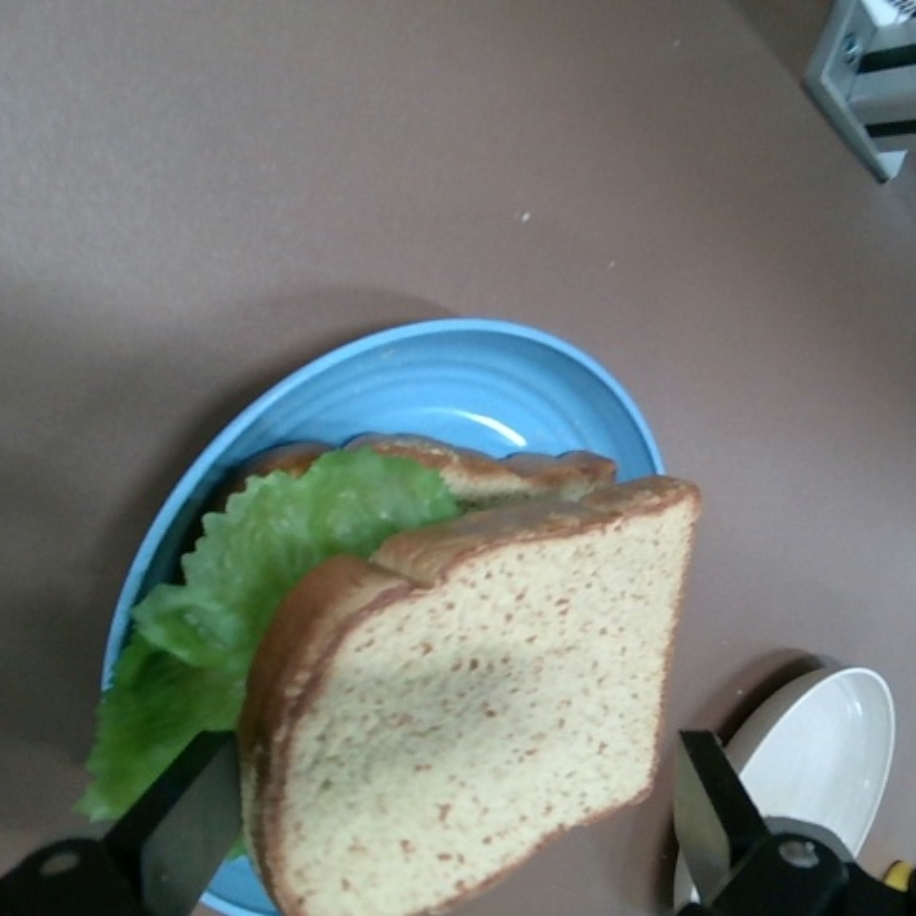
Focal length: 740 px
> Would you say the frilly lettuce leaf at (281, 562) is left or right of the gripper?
left
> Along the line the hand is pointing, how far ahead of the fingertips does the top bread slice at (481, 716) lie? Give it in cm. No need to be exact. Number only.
1
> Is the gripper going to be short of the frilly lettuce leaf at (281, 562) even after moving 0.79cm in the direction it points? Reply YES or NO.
YES
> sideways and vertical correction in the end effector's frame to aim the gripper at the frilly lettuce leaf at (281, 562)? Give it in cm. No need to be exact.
left by 4; up by 4
